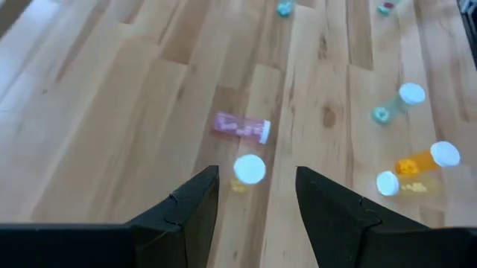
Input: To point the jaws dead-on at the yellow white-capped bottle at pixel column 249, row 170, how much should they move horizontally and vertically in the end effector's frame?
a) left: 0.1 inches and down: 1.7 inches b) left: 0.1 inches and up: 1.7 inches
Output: a
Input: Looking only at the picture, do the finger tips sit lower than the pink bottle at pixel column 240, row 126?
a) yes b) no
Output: a
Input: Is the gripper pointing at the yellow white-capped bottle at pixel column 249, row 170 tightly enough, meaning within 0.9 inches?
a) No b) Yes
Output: a
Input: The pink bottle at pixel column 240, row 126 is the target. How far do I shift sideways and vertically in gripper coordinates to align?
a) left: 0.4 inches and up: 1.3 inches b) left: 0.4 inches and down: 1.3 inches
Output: b
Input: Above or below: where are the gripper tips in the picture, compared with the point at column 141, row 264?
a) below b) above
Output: b
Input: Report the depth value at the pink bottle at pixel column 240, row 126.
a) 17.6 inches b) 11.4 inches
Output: b
